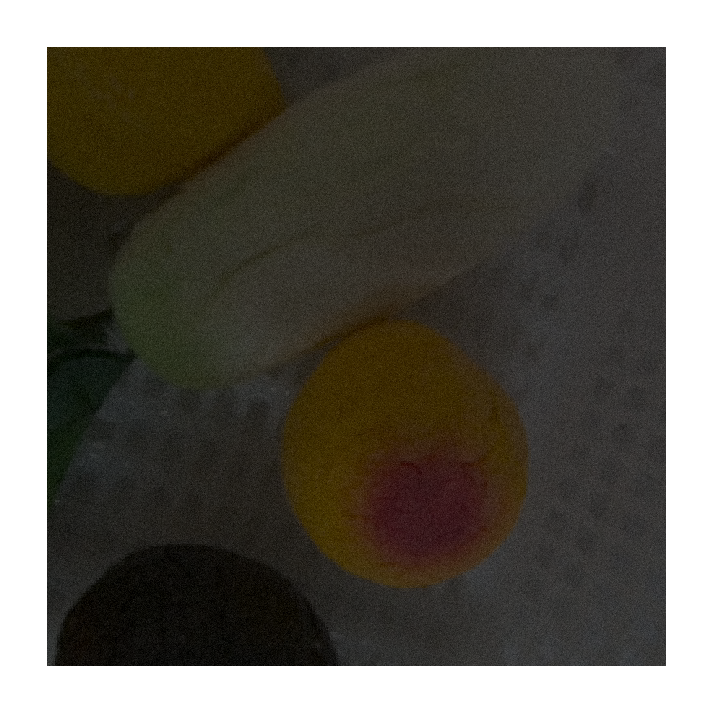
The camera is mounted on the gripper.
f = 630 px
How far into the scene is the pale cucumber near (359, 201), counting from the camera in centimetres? 14.1 cm
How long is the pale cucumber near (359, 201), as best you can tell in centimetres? 12.6 cm
